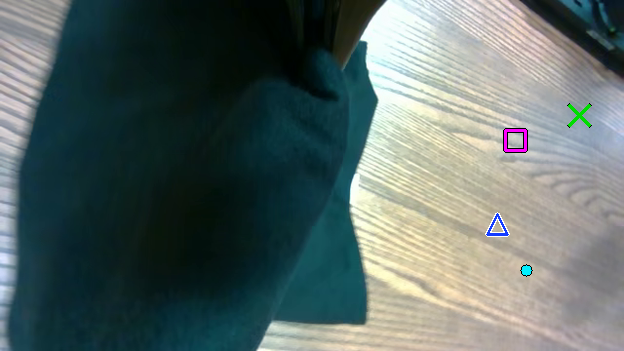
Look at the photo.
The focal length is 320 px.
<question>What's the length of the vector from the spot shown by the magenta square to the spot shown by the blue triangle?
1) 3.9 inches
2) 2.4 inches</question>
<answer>1</answer>
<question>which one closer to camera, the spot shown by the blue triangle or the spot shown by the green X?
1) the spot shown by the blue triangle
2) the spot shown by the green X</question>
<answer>1</answer>
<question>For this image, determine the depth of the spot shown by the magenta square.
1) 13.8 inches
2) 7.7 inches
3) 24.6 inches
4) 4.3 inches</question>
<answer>1</answer>
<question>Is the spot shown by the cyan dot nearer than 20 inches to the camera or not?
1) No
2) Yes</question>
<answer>2</answer>
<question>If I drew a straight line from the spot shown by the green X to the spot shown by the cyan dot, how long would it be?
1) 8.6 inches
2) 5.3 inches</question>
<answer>1</answer>
